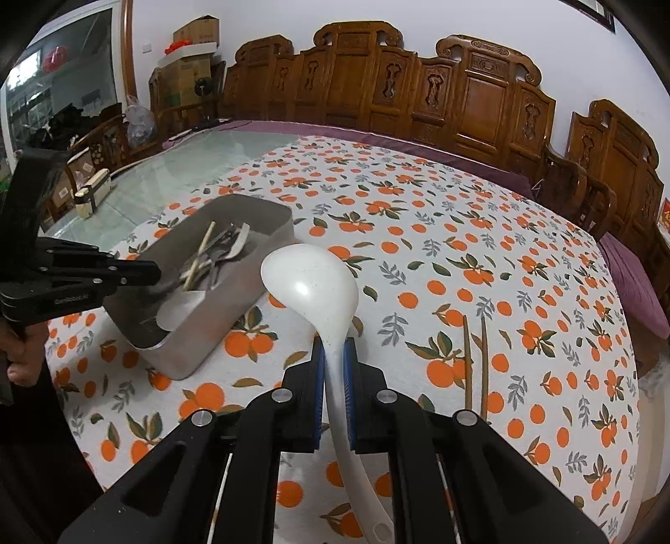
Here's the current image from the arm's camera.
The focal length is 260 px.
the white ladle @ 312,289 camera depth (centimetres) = 14
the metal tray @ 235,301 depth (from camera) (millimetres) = 217
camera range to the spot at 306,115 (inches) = 50
